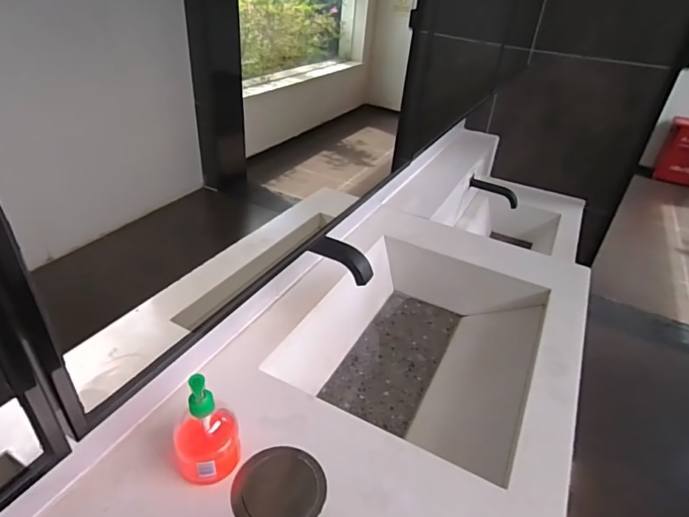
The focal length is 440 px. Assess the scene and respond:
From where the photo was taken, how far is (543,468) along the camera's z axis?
0.644 m

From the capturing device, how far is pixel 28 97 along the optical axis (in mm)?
1743

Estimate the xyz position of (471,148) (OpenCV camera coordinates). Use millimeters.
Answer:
(553, -479, 1897)

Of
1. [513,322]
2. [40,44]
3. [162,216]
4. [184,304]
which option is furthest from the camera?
[162,216]

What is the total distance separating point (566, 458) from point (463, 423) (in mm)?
207

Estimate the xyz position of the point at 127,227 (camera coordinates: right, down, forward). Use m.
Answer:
(-1.193, -0.171, 2.411)

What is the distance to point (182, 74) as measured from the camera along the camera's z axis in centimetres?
255.8

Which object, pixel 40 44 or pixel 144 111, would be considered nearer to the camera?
pixel 40 44

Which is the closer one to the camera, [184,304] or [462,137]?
[184,304]

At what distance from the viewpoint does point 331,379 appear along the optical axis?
0.957 metres

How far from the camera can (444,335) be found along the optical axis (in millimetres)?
1109

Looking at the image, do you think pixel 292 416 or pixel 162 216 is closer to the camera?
pixel 292 416

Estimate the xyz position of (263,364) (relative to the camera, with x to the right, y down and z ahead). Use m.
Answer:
(-0.144, 0.189, 0.780)

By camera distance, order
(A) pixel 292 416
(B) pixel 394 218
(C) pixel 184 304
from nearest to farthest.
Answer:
(A) pixel 292 416 < (C) pixel 184 304 < (B) pixel 394 218

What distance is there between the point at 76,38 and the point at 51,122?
39.2cm

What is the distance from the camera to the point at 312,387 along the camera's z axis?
2.979ft

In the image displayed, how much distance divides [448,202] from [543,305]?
659 millimetres

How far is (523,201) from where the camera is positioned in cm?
188.7

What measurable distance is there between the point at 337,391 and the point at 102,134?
1.816 m

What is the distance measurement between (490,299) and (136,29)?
2105 mm

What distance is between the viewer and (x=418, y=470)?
2.056 ft

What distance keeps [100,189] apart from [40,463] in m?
2.173

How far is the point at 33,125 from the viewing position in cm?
177.9
